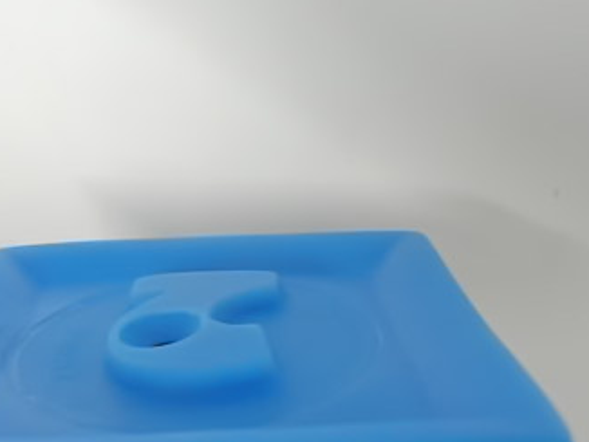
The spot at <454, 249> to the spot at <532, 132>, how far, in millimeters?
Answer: About 21 mm apart.
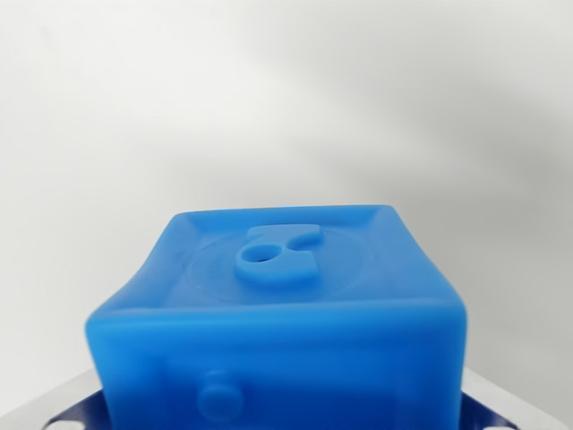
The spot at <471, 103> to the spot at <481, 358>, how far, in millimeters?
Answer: About 149 mm apart.
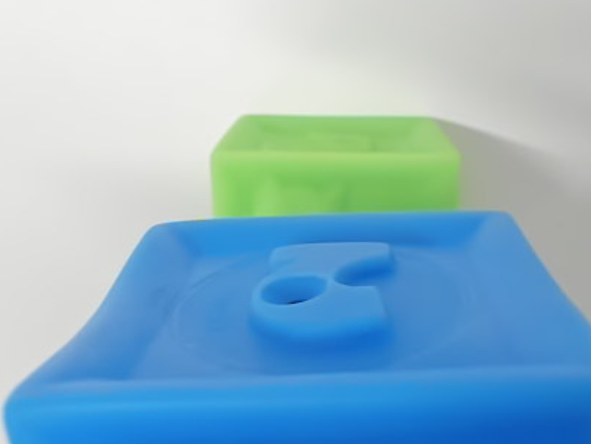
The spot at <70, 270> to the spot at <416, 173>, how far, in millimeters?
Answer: About 116 mm apart.
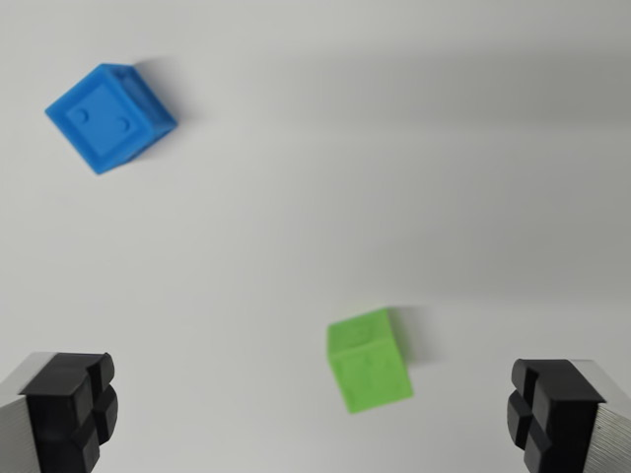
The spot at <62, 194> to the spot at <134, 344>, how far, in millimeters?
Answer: About 142 mm apart.
